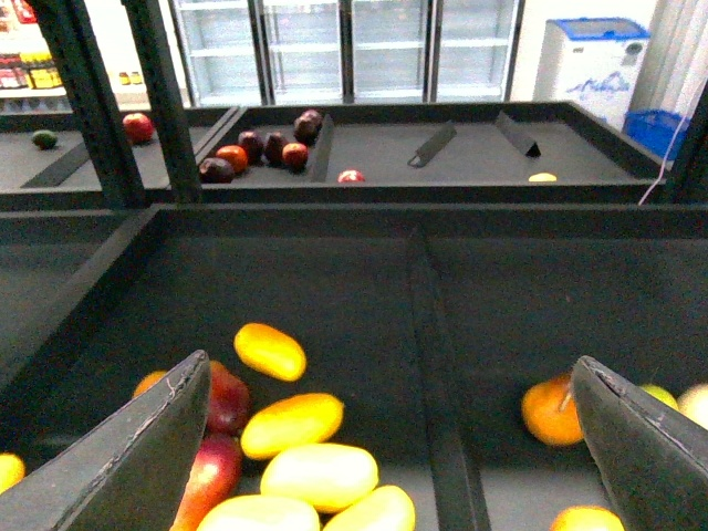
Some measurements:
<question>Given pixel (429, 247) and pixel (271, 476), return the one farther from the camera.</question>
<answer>Pixel (429, 247).</answer>
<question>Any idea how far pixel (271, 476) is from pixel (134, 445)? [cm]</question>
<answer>40.5 centimetres.</answer>
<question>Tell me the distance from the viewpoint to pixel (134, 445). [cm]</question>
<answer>7.0 centimetres.</answer>
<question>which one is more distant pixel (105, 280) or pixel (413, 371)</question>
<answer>Pixel (105, 280).</answer>
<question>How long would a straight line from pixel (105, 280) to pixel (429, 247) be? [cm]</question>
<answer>59.1 centimetres.</answer>
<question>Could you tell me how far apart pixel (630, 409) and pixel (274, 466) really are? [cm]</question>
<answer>41.8 centimetres.</answer>
